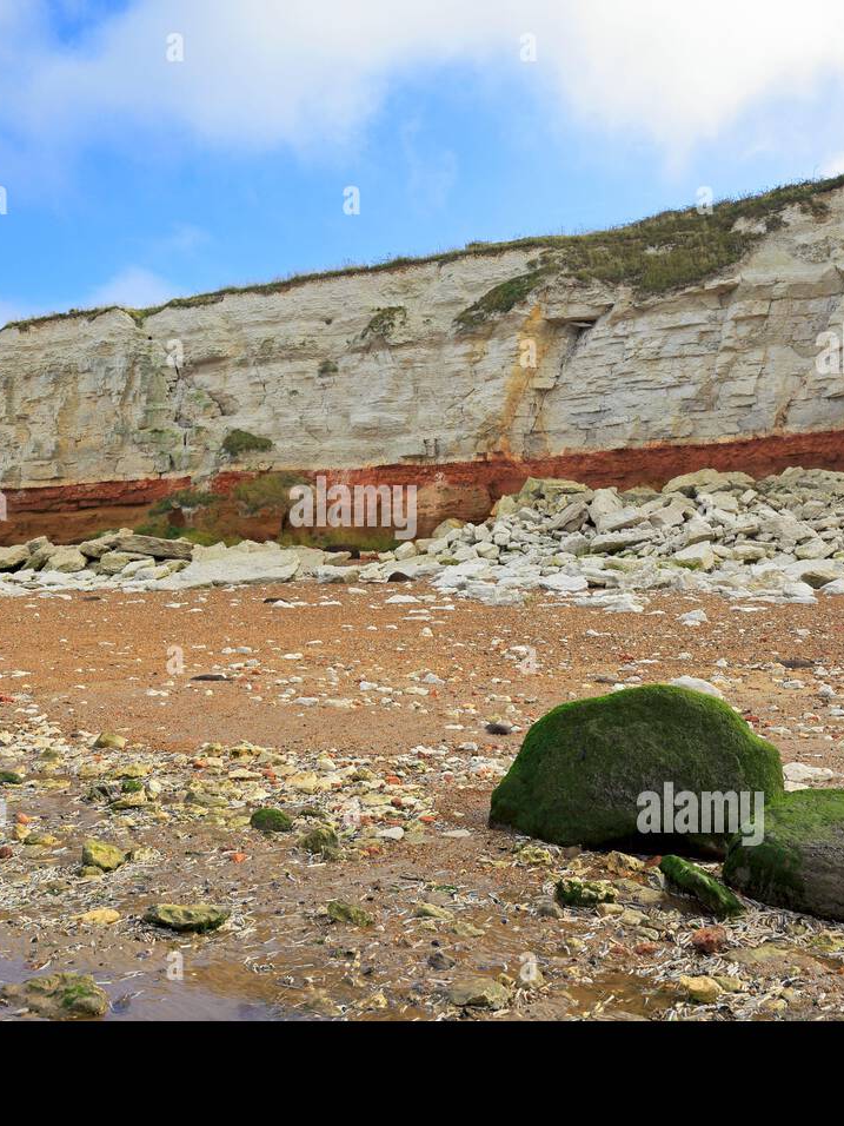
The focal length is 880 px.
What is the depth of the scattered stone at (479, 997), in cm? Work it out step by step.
Opposite edges: (447, 993), (511, 996)
Real span: about 25.4 cm
Apparent span = sqrt((511 - 447)^2 + (996 - 993)^2) = 64 px
Depth = focal length * real span / apparent span = 880 * 25.4 / 64 = 349.2 cm
